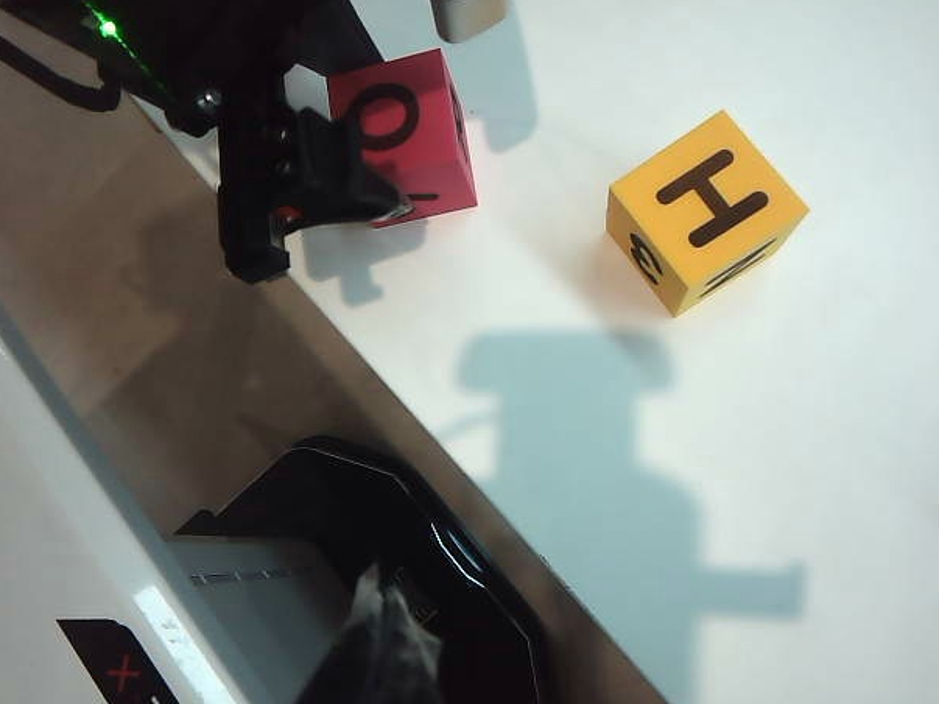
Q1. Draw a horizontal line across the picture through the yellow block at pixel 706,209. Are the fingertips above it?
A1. no

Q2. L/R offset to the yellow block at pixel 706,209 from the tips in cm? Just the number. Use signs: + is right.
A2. +9.8

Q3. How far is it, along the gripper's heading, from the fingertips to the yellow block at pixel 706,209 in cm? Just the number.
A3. 18.5

